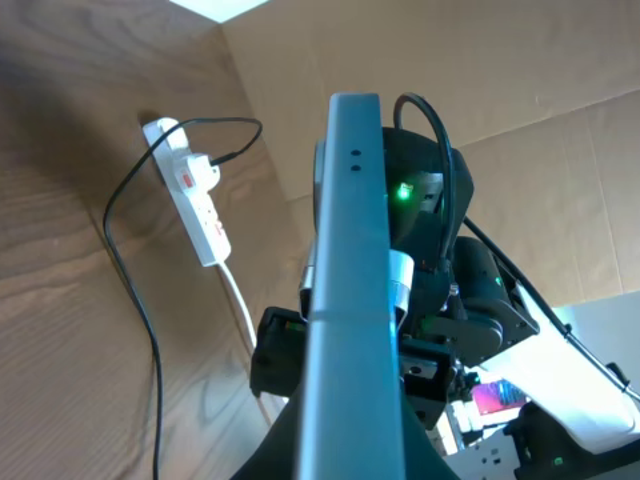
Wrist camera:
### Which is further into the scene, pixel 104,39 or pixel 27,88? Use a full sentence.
Measured from the camera, the farther of pixel 104,39 and pixel 27,88 is pixel 104,39.

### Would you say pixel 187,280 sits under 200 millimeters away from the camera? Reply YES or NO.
NO.

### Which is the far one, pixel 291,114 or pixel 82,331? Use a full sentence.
Of the two, pixel 291,114 and pixel 82,331, the farther is pixel 291,114.

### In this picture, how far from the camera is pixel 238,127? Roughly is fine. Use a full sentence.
Pixel 238,127 has a depth from the camera of 892 millimeters.

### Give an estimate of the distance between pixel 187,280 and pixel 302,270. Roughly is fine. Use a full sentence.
Going straight from pixel 187,280 to pixel 302,270 covers 444 millimeters.

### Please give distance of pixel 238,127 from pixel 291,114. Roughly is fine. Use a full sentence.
The direct distance between pixel 238,127 and pixel 291,114 works out to 140 millimeters.

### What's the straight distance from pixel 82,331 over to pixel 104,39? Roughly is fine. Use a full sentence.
Pixel 82,331 and pixel 104,39 are 375 millimeters apart.

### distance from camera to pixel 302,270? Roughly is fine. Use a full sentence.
The depth of pixel 302,270 is 1005 millimeters.

